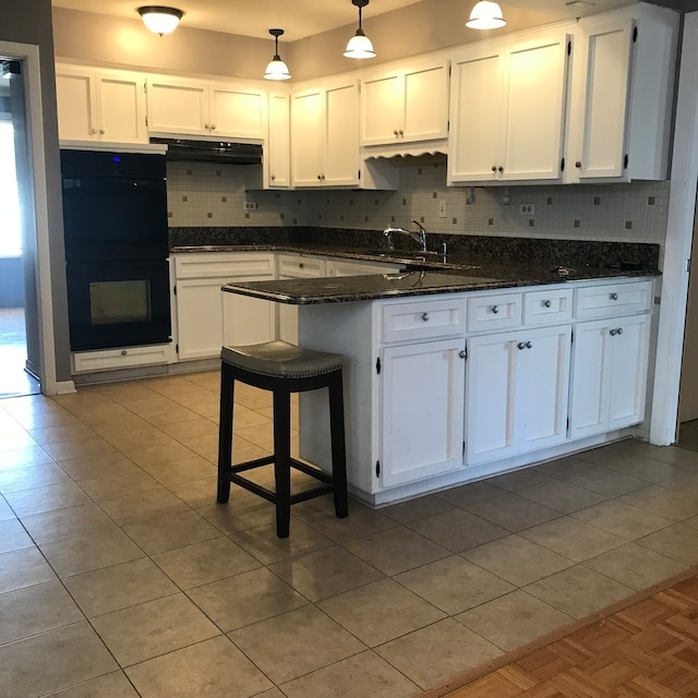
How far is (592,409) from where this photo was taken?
3785 mm

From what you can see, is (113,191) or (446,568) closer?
(446,568)

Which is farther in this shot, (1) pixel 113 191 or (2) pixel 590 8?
(1) pixel 113 191

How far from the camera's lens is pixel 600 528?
9.68 ft

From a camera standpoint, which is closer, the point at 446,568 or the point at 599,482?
the point at 446,568

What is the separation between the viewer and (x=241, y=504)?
3.16 m

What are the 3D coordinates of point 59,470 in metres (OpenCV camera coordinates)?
(-1.34, 0.56, 3.52)

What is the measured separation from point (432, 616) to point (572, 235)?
8.70 ft

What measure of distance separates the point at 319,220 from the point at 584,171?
3009 millimetres

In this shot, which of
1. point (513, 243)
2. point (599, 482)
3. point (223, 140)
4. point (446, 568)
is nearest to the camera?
point (446, 568)

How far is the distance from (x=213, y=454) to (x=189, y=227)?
2.76 m

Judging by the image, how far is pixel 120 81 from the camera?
205 inches

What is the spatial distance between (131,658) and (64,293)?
3296 mm

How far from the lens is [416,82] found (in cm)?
474

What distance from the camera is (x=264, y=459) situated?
10.5 ft

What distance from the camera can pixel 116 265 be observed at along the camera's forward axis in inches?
201

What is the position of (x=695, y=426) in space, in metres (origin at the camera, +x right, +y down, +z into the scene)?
(1.95, 0.44, 4.31)

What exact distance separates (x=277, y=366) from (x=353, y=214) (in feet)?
11.4

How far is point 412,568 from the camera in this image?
260 cm

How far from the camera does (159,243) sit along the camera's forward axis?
527cm

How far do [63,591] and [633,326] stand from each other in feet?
9.47

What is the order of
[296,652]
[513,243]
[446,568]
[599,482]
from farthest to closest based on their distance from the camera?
[513,243], [599,482], [446,568], [296,652]

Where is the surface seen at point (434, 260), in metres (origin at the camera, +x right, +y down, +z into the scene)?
(0.55, -0.57, 4.88)
